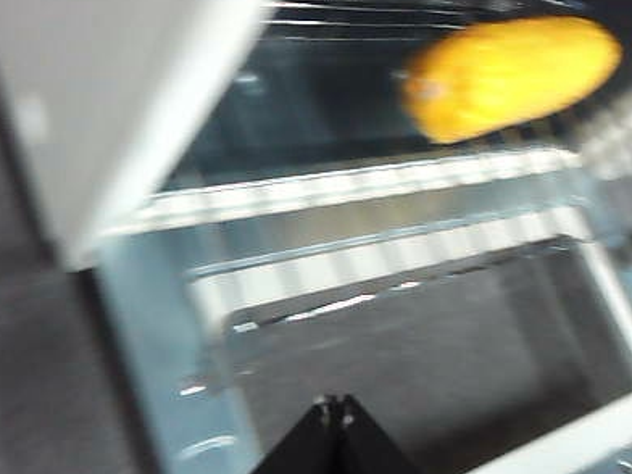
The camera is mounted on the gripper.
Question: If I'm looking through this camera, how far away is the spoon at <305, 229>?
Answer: I don't see the spoon anywhere in the frame.

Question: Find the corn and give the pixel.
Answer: <513, 78>

